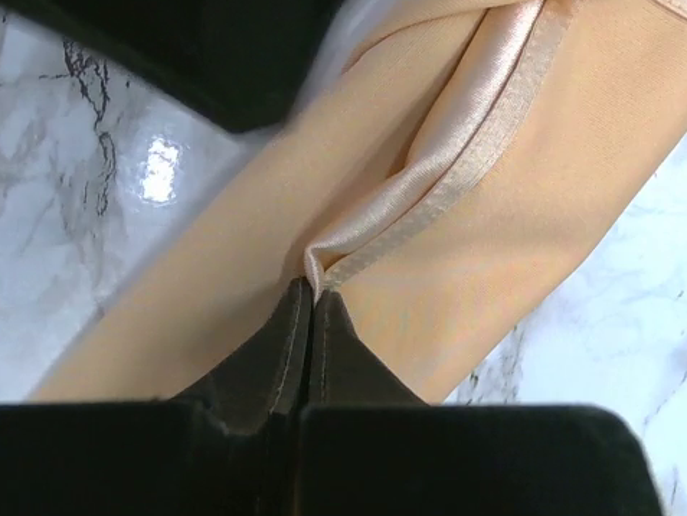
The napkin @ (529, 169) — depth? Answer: 14 centimetres
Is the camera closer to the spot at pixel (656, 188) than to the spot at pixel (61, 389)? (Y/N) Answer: N
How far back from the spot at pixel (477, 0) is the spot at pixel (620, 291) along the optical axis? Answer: 5 centimetres
